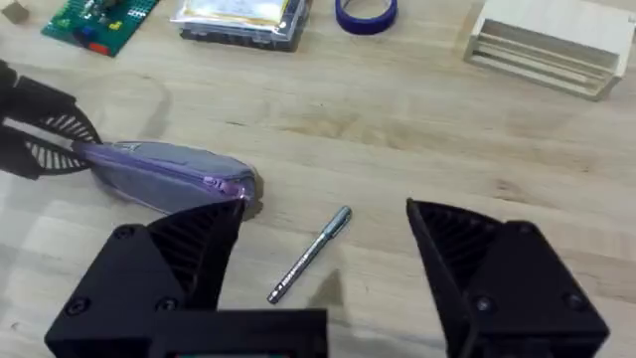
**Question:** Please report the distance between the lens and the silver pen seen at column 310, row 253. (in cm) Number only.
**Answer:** 42.4

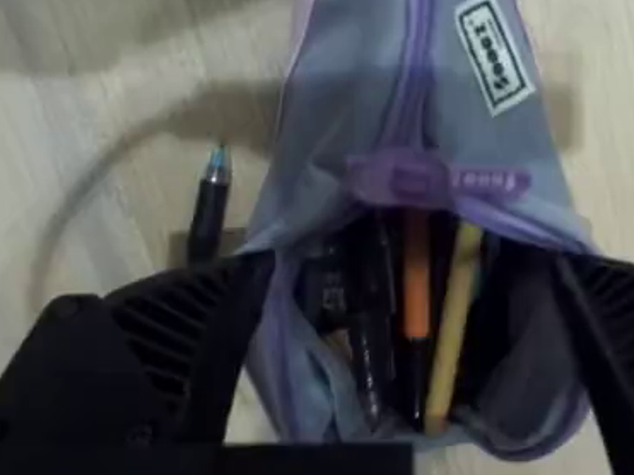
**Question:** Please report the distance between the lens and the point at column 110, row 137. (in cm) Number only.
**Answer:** 26.2

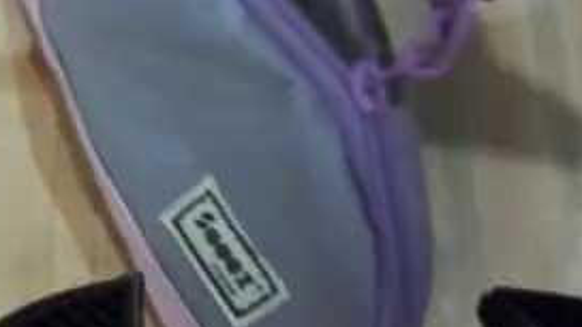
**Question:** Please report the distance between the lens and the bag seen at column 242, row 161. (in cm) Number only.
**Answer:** 21.0

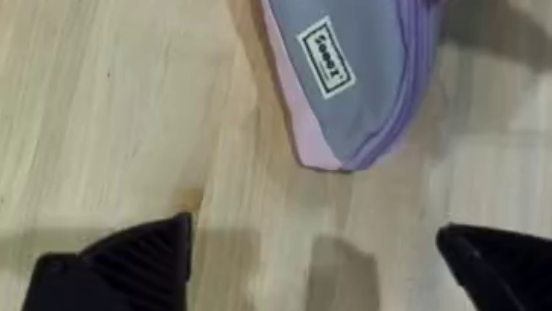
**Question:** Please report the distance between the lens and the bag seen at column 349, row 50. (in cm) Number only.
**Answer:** 30.6

